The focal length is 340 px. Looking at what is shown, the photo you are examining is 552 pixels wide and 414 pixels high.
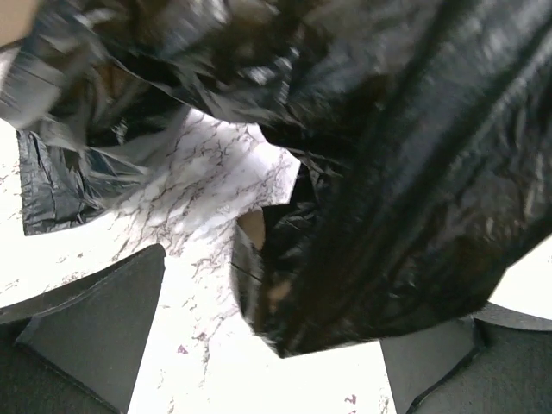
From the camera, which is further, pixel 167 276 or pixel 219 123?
pixel 219 123

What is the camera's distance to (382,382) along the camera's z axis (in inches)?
10.56

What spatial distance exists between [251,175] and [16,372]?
0.249 meters

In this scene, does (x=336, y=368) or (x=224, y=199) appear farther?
(x=224, y=199)

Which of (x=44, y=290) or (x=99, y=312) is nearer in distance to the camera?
(x=99, y=312)

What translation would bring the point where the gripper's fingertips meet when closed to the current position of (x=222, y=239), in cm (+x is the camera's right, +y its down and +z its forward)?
(-4.0, 0.5, 13.5)

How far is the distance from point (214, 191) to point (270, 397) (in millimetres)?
170

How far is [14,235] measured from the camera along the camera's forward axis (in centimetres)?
26.0

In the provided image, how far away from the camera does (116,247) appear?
10.59 inches

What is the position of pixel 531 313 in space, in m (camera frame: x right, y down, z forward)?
(0.231, 0.094, 0.306)

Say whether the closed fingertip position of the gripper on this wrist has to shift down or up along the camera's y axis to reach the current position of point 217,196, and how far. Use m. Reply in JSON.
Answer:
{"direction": "up", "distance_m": 0.032}

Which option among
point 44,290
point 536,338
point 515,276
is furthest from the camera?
point 515,276

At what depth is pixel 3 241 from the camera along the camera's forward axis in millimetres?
258

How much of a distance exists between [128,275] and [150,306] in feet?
0.080

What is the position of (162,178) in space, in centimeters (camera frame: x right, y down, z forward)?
(-10.1, -2.9, 29.2)

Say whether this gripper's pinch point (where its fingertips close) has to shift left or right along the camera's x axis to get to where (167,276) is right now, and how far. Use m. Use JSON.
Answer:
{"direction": "left", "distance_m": 0.082}

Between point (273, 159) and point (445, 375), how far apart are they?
25.4 centimetres

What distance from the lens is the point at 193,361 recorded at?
0.252 m

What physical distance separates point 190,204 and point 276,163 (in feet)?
0.284

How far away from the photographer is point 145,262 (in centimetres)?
12.8

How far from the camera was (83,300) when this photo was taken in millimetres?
88

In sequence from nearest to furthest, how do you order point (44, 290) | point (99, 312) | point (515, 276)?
1. point (99, 312)
2. point (44, 290)
3. point (515, 276)

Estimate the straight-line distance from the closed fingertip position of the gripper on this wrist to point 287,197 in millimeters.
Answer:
158

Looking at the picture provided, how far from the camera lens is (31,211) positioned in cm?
26.7

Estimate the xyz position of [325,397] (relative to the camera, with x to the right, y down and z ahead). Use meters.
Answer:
(0.036, 0.143, 0.259)

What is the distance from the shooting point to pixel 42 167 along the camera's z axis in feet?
0.912

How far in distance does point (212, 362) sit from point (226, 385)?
1.9 cm
